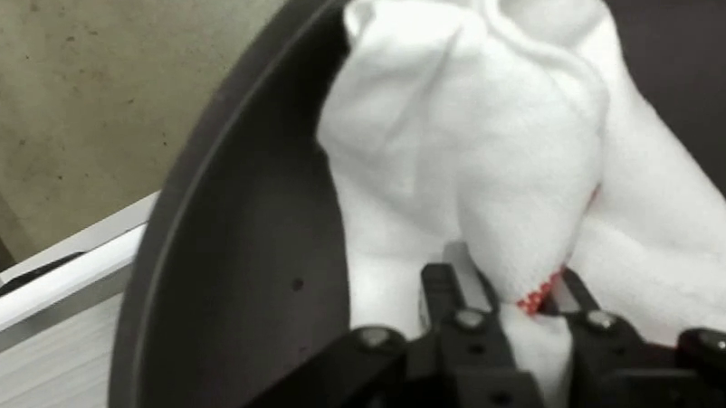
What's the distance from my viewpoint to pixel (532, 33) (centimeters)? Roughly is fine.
15
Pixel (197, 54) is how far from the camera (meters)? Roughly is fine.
1.11
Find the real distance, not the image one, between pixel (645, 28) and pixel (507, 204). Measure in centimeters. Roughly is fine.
8
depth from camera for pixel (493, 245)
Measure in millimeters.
144
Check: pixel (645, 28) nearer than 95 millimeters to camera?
no
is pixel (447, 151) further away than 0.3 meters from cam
no
